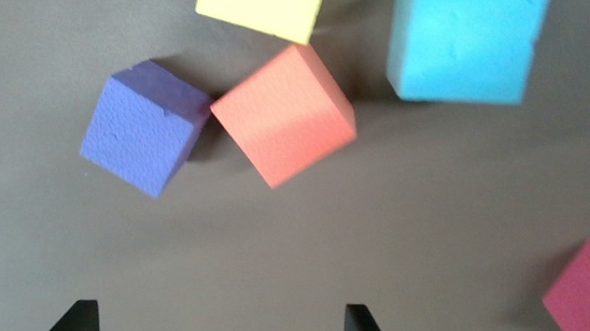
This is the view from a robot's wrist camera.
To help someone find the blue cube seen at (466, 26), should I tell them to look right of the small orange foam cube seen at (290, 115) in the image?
yes
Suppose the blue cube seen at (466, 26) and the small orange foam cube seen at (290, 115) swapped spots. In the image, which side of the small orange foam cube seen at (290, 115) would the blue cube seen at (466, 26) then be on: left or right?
left
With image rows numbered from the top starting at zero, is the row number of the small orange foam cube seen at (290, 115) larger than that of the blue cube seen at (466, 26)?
yes
